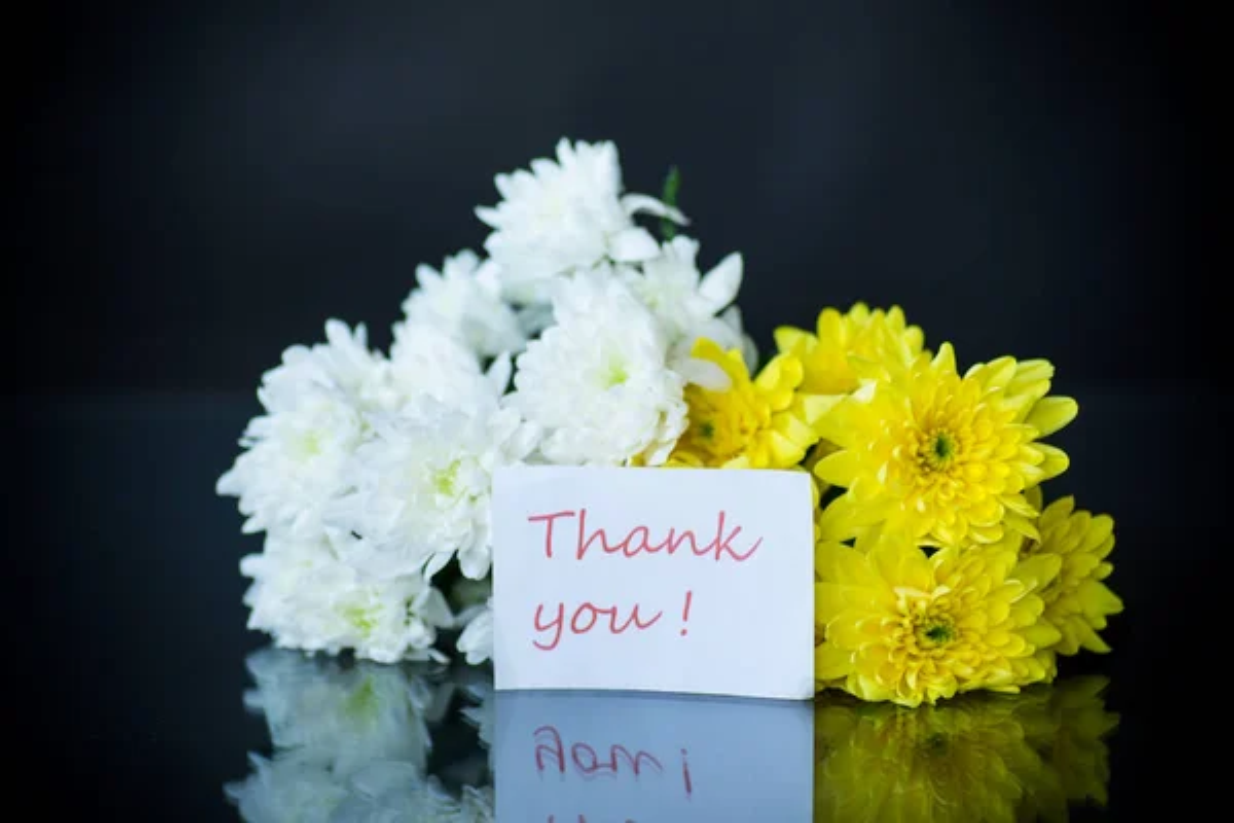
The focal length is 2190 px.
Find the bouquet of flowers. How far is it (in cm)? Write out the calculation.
Location: (663, 400)
Edges: (262, 394), (1107, 517)
Span in pixels = √((1107 - 262)² + (517 - 394)²) = 854 px
Actual span ≈ 23.9 cm
Distance from the camera = focal length × actual span / span in pixels = 2190 × 23.9 / 854 = 61.3 cm
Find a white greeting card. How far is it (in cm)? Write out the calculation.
Location: (655, 579)
Edges: (494, 570), (811, 591)
Span in pixels = √((811 - 494)² + (591 - 570)²) = 318 px
Actual span ≈ 8.6 cm
Distance from the camera = focal length × actual span / span in pixels = 2190 × 8.6 / 318 = 59.2 cm
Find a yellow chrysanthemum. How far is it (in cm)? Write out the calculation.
Location: (942, 451)
Edges: (825, 482), (1074, 414)
Span in pixels = √((1074 - 825)² + (482 - 414)²) = 258 px
Actual span ≈ 6.8 cm
Distance from the camera = focal length × actual span / span in pixels = 2190 × 6.8 / 258 = 57.7 cm
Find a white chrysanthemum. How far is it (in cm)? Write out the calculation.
Location: (307, 433)
Edges: (253, 531), (360, 326)
Span in pixels = √((360 - 253)² + (531 - 326)²) = 231 px
Actual span ≈ 6.8 cm
Distance from the camera = focal length × actual span / span in pixels = 2190 × 6.8 / 231 = 64.5 cm
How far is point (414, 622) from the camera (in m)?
0.628
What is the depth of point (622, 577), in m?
0.595
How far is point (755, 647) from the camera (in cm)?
58.9
